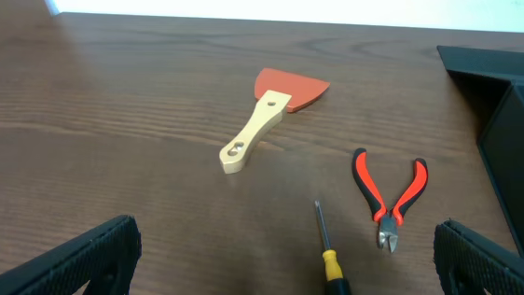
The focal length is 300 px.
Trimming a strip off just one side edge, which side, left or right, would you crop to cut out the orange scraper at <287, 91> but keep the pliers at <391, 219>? left
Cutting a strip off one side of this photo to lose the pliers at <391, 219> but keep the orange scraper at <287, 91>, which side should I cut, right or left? right
